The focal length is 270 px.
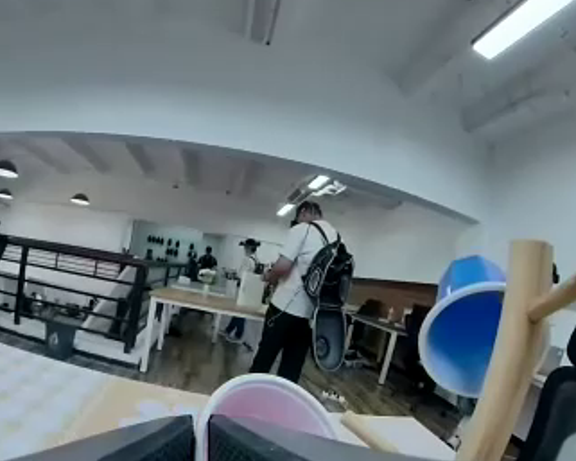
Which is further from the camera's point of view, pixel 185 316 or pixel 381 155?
pixel 185 316

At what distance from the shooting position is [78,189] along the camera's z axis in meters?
3.838

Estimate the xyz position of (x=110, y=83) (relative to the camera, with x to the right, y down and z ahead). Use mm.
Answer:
(-1696, -1646, 2343)

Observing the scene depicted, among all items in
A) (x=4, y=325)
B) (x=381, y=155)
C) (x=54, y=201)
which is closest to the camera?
(x=4, y=325)

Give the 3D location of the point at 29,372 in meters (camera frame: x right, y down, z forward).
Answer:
(-0.530, 0.289, 0.346)

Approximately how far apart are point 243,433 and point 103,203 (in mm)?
5224

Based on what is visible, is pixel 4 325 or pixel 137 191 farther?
pixel 137 191

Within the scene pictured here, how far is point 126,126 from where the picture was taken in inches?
93.05

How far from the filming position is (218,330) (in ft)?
11.231

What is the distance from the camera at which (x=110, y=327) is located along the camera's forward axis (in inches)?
87.00

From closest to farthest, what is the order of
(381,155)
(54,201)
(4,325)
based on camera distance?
(4,325)
(381,155)
(54,201)

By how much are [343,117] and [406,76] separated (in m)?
1.031

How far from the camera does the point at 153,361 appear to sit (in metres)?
2.171

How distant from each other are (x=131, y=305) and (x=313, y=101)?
2773 millimetres

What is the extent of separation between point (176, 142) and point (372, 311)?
3.786 metres

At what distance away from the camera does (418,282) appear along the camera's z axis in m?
4.043

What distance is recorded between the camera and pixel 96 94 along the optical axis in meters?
2.291

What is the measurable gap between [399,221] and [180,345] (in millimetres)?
3939

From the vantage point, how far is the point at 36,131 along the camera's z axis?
207.3 centimetres

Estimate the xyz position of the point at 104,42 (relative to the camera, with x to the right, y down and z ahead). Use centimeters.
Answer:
(-178.4, -221.4, 233.9)

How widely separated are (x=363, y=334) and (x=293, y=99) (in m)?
3.547

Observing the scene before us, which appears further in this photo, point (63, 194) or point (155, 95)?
point (63, 194)

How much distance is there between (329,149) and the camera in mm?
2902
